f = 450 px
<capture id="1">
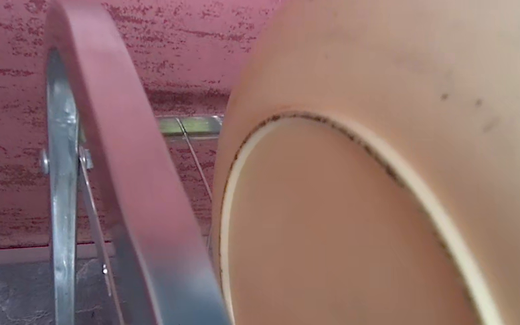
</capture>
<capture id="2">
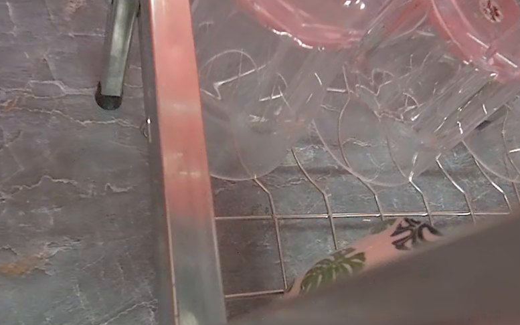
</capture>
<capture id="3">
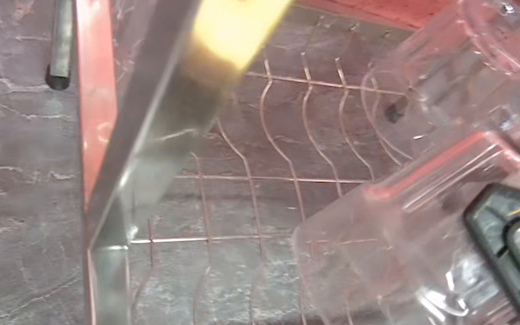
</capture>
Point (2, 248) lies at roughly 24.3cm from the camera.
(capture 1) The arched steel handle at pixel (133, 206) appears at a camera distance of 7.5cm.
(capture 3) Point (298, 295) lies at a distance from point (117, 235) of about 23.1cm.
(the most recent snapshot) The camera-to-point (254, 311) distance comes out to 30.3cm.
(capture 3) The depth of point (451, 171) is 17.0cm.
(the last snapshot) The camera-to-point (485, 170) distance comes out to 16.5cm.
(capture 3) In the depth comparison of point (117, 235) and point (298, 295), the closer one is point (117, 235).
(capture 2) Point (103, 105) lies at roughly 27.2cm from the camera.
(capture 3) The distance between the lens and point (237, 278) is 30.8cm.
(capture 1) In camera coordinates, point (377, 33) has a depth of 9.3cm.
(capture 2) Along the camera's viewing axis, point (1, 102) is 24.8cm out.
